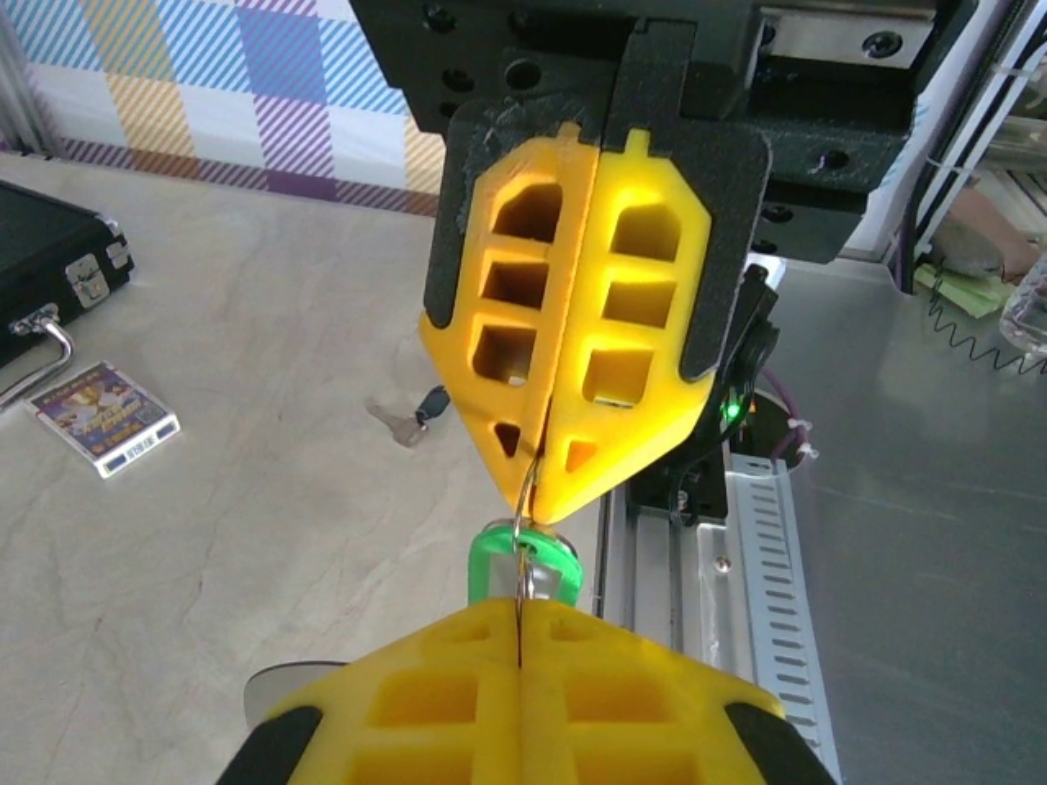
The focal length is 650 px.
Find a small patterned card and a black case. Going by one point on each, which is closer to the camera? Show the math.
Small patterned card: pixel (110, 421), depth ≈ 44.4 cm
Black case: pixel (62, 254), depth ≈ 50.1 cm
Comparison: 44.4 < 50.1
Closer: small patterned card
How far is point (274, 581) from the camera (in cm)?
39.0
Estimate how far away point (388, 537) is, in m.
0.418
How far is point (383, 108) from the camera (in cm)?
70.7
